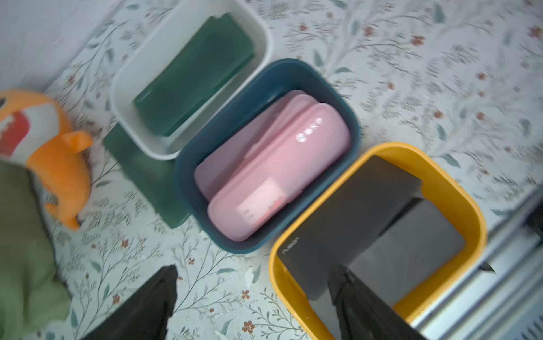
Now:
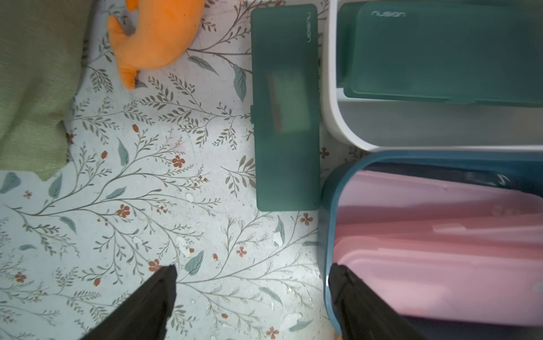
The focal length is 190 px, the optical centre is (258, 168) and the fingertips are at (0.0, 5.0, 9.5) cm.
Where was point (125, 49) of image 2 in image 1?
[60, 212]
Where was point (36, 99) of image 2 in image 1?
[32, 275]
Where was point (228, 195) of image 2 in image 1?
[162, 236]
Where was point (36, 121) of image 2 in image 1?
[38, 287]
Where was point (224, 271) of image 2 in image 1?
[191, 282]
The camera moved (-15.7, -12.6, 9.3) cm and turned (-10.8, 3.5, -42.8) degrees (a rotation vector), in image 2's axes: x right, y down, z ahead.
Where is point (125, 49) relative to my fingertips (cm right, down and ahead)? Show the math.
Same point in image 1: (60, 212)
Lens distortion: small
Without the rotation = (60, 212) rotated by (10.8, -3.5, 42.8) degrees = (64, 13)
Shift in x = 64 − 125 = -61 px
Pixels from centre = 64 − 258 = -194 px
Depth = (focal length × move right − pixels from centre × move ahead) / shift = (190 × (-15.7) − (-194) × 9.3) / (-61) = (-2983 − (-1804.2)) / (-61) = -1178.8 / (-61) = 19.3 cm
Right of the camera ≈ -13.5 cm
Down from the camera ≈ -11.3 cm
Offset = (right, down, depth) − fingertips = (-13.5, -11.3, 19.3) − (0.0, 5.0, 9.5) = (-13.5, -16.3, 9.8) cm
If I closed now, would that point be between the fingertips? no
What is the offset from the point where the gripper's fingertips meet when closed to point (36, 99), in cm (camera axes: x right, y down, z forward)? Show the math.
Same point in image 1: (32, 275)
Lens distortion: small, but non-square pixels can throw off triangulation
Estimated depth ≈ 18.5 cm
Right of the camera ≈ -21.7 cm
Down from the camera ≈ -6.3 cm
Offset = (right, down, depth) − fingertips = (-21.7, -6.3, 18.5) − (0.0, 5.0, 9.5) = (-21.7, -11.3, 9.0) cm
If I closed now, would that point be between the fingertips? no
